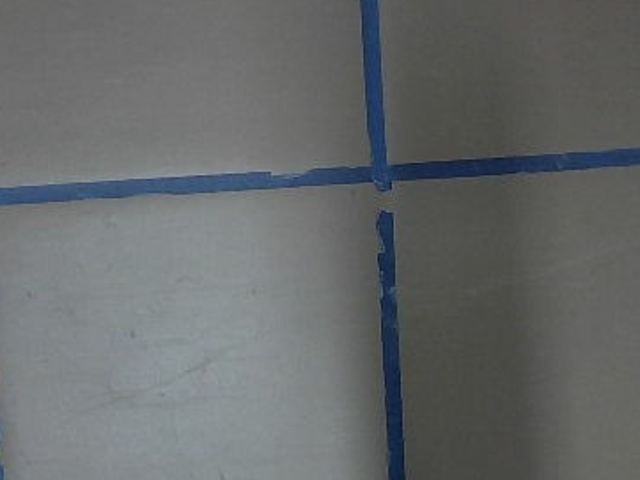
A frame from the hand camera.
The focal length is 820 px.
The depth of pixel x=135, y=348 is 0.488 metres.
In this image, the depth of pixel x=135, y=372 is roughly 0.490 metres.
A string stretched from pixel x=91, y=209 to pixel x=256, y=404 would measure 0.150 metres.
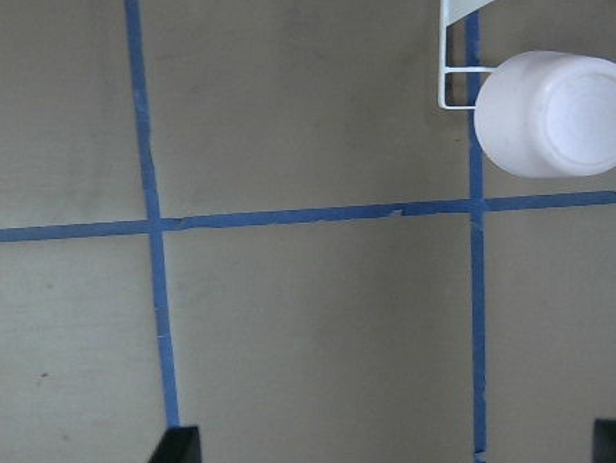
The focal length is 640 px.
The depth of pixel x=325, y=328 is 0.492 metres.
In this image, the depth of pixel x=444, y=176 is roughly 0.467 metres.
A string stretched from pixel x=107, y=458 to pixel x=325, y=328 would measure 0.200 metres.
